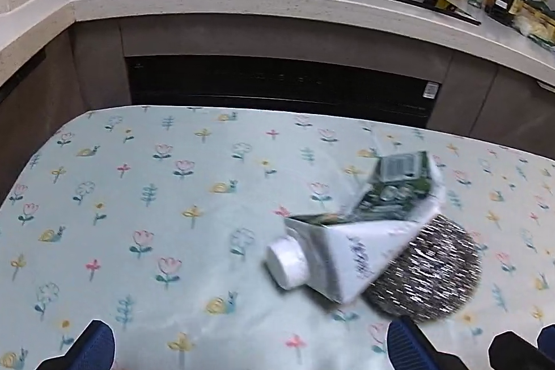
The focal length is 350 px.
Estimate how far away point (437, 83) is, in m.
0.562
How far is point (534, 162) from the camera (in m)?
0.321
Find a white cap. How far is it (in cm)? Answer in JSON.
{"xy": [286, 259], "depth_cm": 18.3}
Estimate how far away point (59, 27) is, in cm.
42.2
